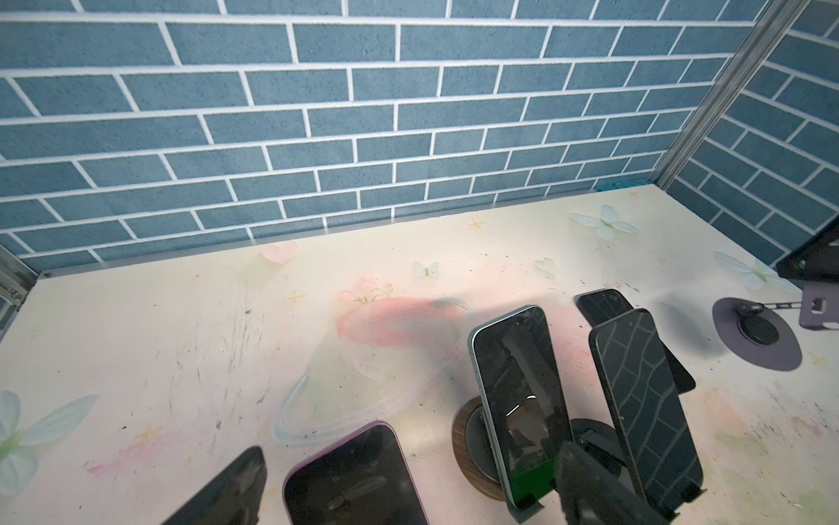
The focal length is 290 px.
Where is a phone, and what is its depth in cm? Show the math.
Location: (511, 351)
Edges: (503, 316), (544, 495)
Size in pixels = sqrt((544 - 503)^2 + (495 - 316)^2) = 184 px
Real size ≈ 14.5 cm
Depth = focal length * real size / size in pixels = 290 * 14.5 / 184 = 22.9 cm
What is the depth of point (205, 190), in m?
0.432
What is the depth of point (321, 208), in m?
0.506
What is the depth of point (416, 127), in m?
0.448
